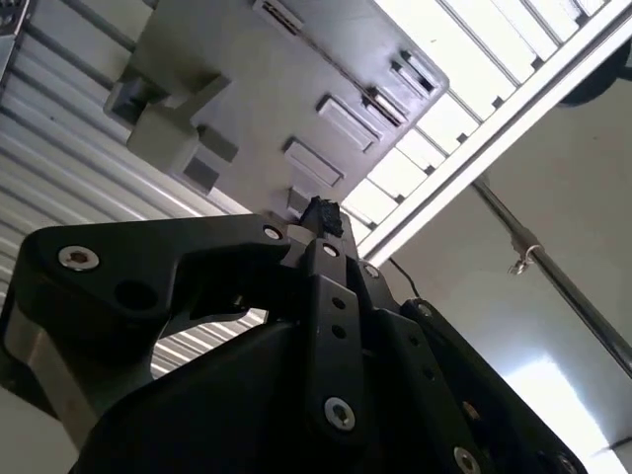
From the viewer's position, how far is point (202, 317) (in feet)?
0.313

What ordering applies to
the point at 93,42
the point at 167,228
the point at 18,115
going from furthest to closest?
the point at 18,115, the point at 93,42, the point at 167,228

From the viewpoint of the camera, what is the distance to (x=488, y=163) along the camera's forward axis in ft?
1.193

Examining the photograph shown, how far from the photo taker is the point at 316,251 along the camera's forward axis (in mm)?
113

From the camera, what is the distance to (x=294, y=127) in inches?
13.39

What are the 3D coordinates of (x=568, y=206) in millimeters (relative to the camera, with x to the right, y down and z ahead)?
(823, -95, 1258)

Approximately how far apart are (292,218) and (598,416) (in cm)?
224.1

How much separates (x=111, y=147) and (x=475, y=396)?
1.211 feet

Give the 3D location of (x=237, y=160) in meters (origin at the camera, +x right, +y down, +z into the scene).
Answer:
(-0.071, -0.069, 0.356)

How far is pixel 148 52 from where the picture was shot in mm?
312

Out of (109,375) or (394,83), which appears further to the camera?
(394,83)

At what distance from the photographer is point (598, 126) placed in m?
1.117

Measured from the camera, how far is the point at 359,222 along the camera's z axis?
1.313 feet

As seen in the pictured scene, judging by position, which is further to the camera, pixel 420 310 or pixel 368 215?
pixel 368 215

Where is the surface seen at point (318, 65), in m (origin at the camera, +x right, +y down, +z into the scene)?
(0.003, -0.137, 0.313)

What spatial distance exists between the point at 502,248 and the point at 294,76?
4.120 ft

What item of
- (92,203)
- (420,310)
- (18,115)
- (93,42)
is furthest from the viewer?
(92,203)

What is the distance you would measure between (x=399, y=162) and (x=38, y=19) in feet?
1.044

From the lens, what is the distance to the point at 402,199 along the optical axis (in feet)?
1.270

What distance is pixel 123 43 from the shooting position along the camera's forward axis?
313 mm

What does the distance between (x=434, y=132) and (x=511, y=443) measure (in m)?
0.310

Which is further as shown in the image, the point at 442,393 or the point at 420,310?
the point at 420,310

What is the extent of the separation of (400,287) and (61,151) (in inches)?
49.79
